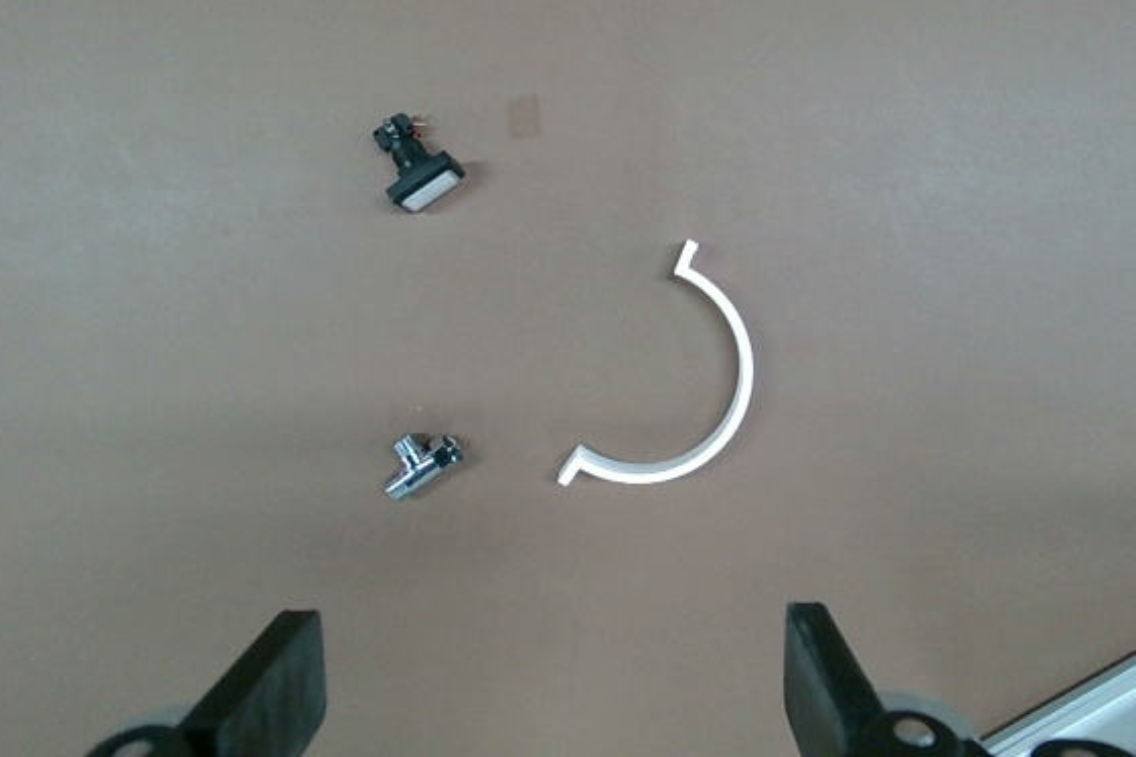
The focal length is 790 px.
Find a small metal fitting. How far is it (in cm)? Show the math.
Pixel: (424, 464)
Endpoints: (401, 436), (429, 478)
Apparent size = √((429 - 401)² + (478 - 436)²) = 50 px
True size ≈ 3.6 cm
Distance from the camera = focal length · true size / apparent size = 790 · 3.6 / 50 = 56.9 cm
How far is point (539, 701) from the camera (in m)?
0.583
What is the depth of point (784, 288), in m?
0.555
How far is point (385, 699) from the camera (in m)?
0.588
